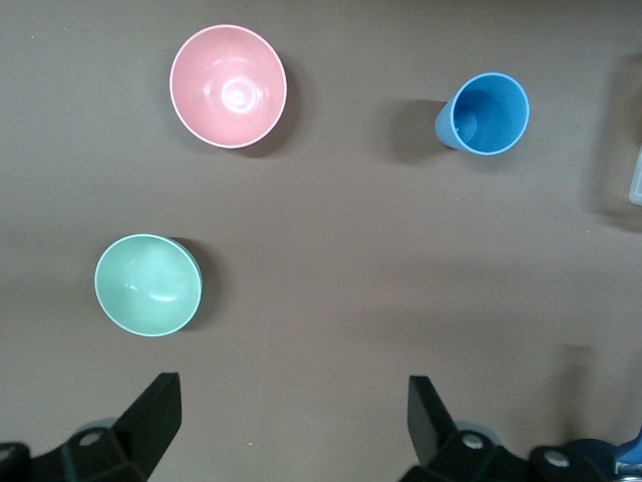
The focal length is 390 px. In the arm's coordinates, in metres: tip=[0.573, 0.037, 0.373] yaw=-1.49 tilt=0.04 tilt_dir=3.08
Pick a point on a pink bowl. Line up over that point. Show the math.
Pink bowl: pixel (228, 85)
Where the gripper would land: (314, 244)
Error right in the image ≈ -0.105 m
Error up in the image ≈ 0.203 m
Image right, in the arm's axes = (cos(yaw), sin(yaw)) = (cos(-1.49), sin(-1.49)) = (0.081, -0.997)
Image up, in the arm's axes = (-sin(yaw), cos(yaw)) = (0.997, 0.081)
Move = error right × image right + error up × image up = -0.105 × (0.081, -0.997) + 0.203 × (0.997, 0.081) = (0.194, 0.121) m
Target = tip + move = (0.573, 0.037) + (0.194, 0.121) = (0.767, 0.158) m
Length of the move = √(0.194² + 0.121²) = 0.229 m
Lined up already (within 0.02 m)? 0.229 ≥ 0.02, so no
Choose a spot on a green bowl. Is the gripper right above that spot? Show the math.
Green bowl: pixel (147, 281)
Where the gripper would land: (314, 244)
Error right in the image ≈ -0.233 m
Error up in the image ≈ -0.051 m
Image right, in the arm's axes = (cos(yaw), sin(yaw)) = (cos(-1.49), sin(-1.49)) = (0.081, -0.997)
Image up, in the arm's axes = (-sin(yaw), cos(yaw)) = (0.997, 0.081)
Move = error right × image right + error up × image up = -0.233 × (0.081, -0.997) + (-0.051) × (0.997, 0.081) = (-0.070, 0.228) m
Target = tip + move = (0.573, 0.037) + (-0.070, 0.228) = (0.503, 0.265) m
Length of the move = √((-0.070)² + 0.228²) = 0.239 m
Lined up (within 0.02 m)? 0.239 ≥ 0.02, so no
